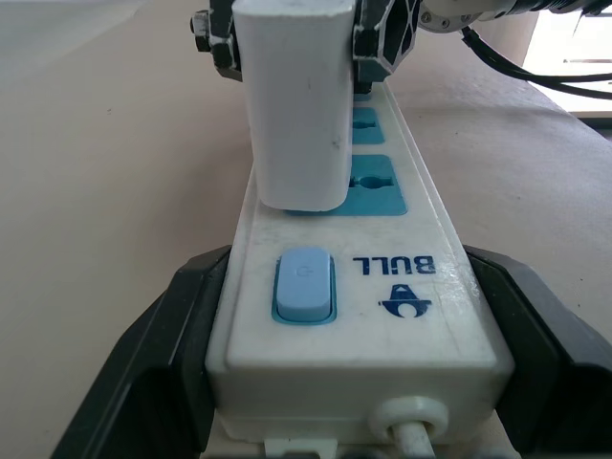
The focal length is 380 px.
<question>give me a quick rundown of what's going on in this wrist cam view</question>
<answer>A white BULL power strip with blue sockets lies on a pale surface, between the dark gripper fingers at the lower left and right. A white block-shaped adapter is plugged into it, and another robot gripper is around the adapter at the top. Black cables run off to the upper right.</answer>
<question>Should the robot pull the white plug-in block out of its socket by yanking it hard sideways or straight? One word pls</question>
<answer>Straight</answer>
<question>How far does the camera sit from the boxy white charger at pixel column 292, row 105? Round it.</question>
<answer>8 cm</answer>
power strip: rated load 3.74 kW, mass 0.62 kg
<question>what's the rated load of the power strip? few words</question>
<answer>3.74 kW</answer>
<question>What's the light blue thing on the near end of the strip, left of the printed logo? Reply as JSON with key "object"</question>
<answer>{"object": "power switch"}</answer>
